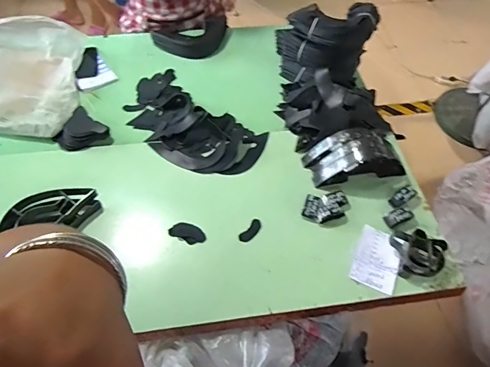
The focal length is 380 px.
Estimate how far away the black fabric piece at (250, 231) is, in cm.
94.2
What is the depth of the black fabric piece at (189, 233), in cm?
92.7
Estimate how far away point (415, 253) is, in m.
0.870
